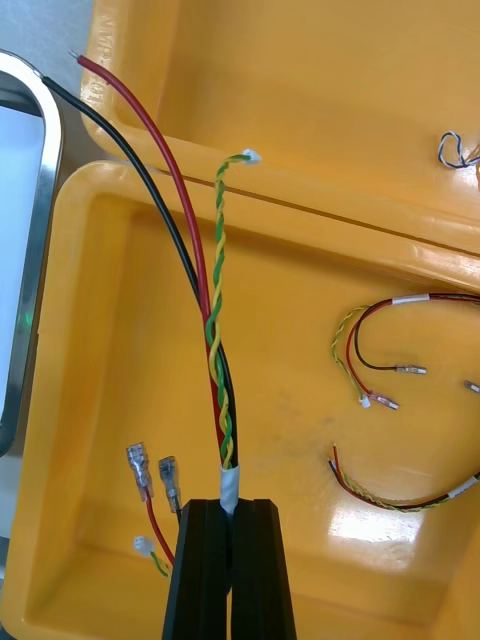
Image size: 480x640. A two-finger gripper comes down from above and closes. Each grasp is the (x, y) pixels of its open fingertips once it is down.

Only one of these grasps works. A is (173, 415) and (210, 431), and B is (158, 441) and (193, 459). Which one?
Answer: B

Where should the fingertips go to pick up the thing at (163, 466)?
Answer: [[154, 464], [198, 464]]

